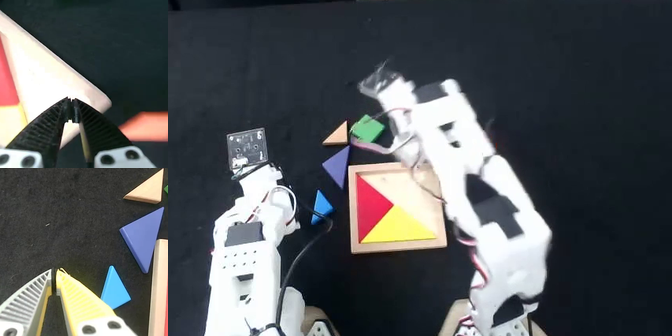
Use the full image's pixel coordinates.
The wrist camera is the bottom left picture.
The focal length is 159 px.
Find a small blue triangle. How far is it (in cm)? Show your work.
Position in the image: (114, 288)
Endpoints: (101, 293), (122, 282)
Size in the image = √((122 − 101)² + (293 − 282)²) = 24 px
Actual size ≈ 2.1 cm
Depth = focal length × actual size / size in the image = 159 × 2.1 / 24 = 13.9 cm
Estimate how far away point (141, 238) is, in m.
0.15
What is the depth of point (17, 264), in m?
0.15
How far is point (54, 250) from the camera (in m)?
0.15
